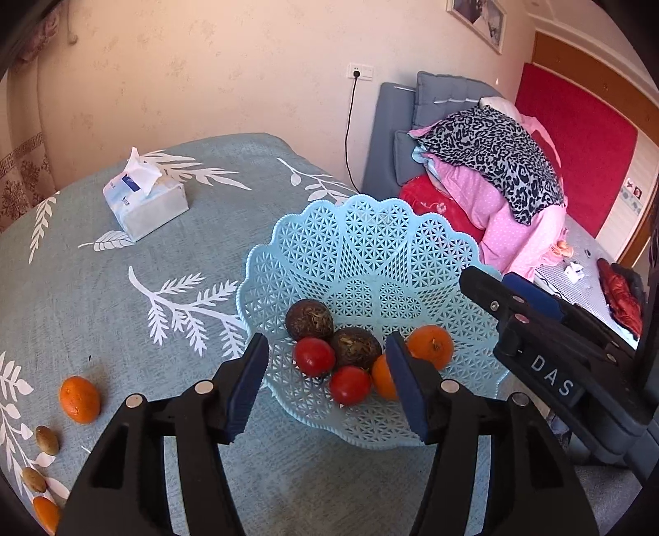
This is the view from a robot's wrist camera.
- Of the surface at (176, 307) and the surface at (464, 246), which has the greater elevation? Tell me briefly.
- The surface at (464, 246) is higher.
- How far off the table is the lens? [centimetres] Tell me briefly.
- It's 18.7 cm up.
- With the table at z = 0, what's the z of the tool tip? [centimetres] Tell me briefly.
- I'd estimate 6.7 cm.
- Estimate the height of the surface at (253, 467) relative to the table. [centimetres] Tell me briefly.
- It's 0.0 cm up.
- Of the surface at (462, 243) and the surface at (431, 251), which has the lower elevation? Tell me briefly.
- The surface at (431, 251) is lower.
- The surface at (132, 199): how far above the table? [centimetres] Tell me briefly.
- It's 4.7 cm up.
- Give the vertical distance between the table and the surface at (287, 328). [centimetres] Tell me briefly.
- Its height is 1.9 cm.
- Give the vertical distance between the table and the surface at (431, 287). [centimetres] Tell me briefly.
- It's 1.6 cm up.
